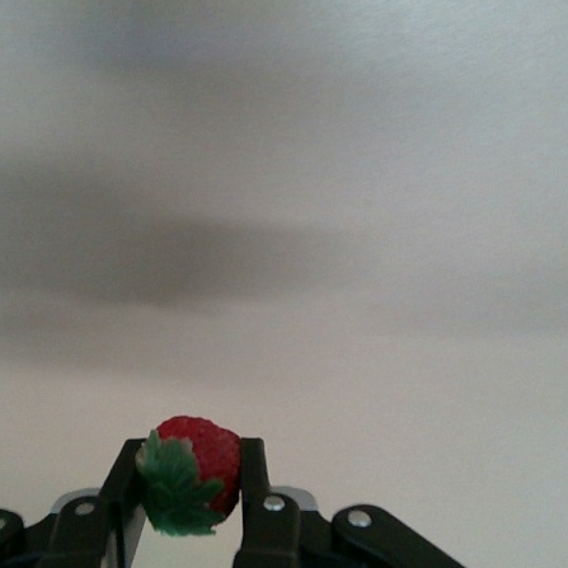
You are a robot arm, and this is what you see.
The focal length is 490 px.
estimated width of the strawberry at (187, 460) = 2.6 cm
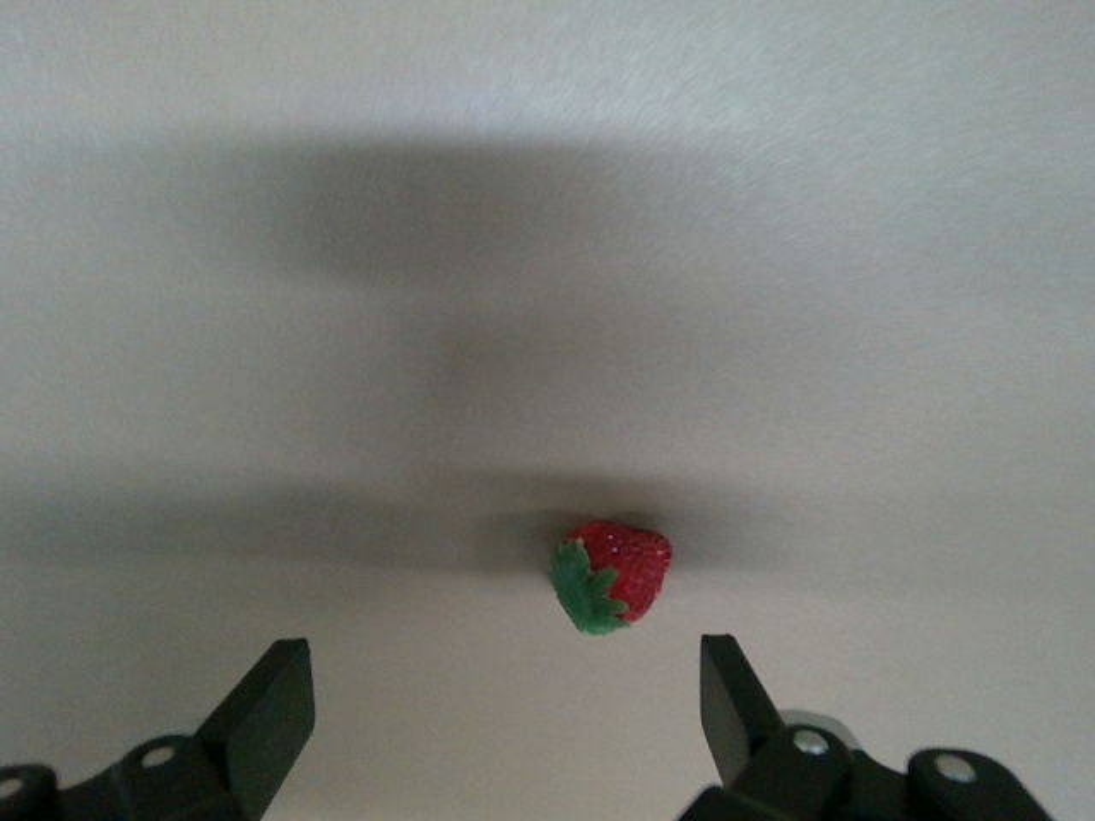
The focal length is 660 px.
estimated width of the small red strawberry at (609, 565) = 3.2 cm
